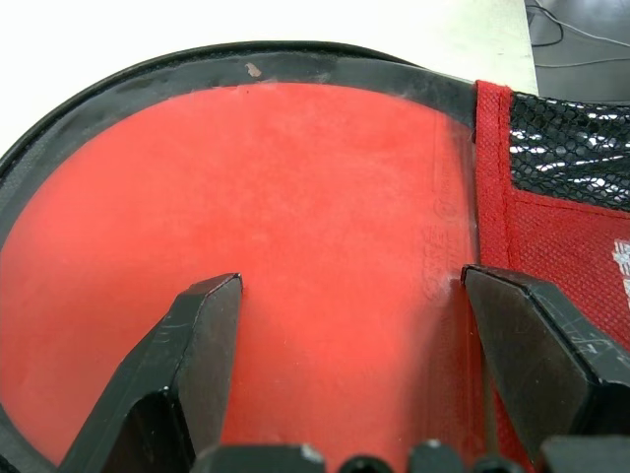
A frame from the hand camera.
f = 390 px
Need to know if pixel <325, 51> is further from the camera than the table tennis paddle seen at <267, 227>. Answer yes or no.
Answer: Yes
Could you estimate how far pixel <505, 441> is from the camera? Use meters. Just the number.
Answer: 0.086
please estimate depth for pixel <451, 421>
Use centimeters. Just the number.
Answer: 9.3
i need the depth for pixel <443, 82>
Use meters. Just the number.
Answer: 0.146
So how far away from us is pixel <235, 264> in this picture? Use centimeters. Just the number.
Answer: 11.5
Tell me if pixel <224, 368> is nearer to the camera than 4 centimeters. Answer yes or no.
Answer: No
